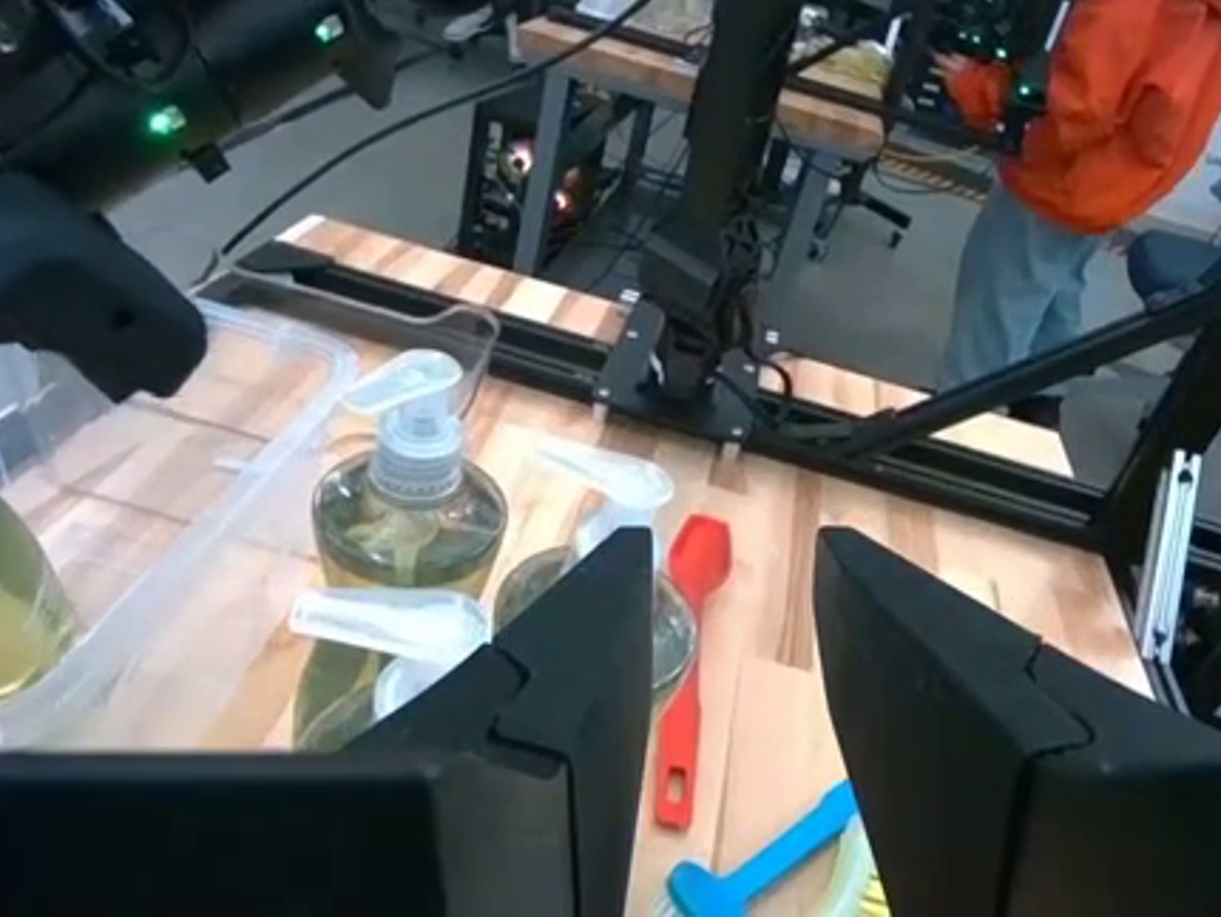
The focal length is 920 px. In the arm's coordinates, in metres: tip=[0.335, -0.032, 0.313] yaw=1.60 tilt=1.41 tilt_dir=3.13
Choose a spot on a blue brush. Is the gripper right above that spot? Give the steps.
Blue brush: pixel (805, 836)
Where the gripper would land: below the picture
Offset right in the picture ≈ 0.125 m
Offset up in the picture ≈ 0.208 m
Picture right, in the arm's axes = (cos(yaw), sin(yaw)) = (cos(1.60), sin(1.60)) = (-0.029, 1.000)
Picture up, in the arm's axes = (-sin(yaw), cos(yaw)) = (-1.000, -0.029)
Move = offset right × picture right + offset up × picture up = 0.125 × (-0.029, 1.000) + 0.208 × (-1.000, -0.029) = (-0.212, 0.119) m
New position = tip + move = (0.335, -0.032) + (-0.212, 0.119) = (0.123, 0.087) m
Distance to move = √((-0.212)² + 0.119²) = 0.243 m
Lined up (within 0.02 m)? 0.243 ≥ 0.02, so no
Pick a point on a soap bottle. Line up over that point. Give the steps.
Soap bottle: pixel (407, 506)
Where the gripper would land: below the picture
Offset right in the picture ≈ -0.068 m
Offset up in the picture ≈ 0.146 m
Picture right, in the arm's axes = (cos(yaw), sin(yaw)) = (cos(1.60), sin(1.60)) = (-0.029, 1.000)
Picture up, in the arm's axes = (-sin(yaw), cos(yaw)) = (-1.000, -0.029)
Move = offset right × picture right + offset up × picture up = -0.068 × (-0.029, 1.000) + 0.146 × (-1.000, -0.029) = (-0.144, -0.072) m
New position = tip + move = (0.335, -0.032) + (-0.144, -0.072) = (0.191, -0.104) m
Distance to move = √((-0.144)² + (-0.072)²) = 0.161 m
Lined up already (within 0.02 m)? 0.161 ≥ 0.02, so no
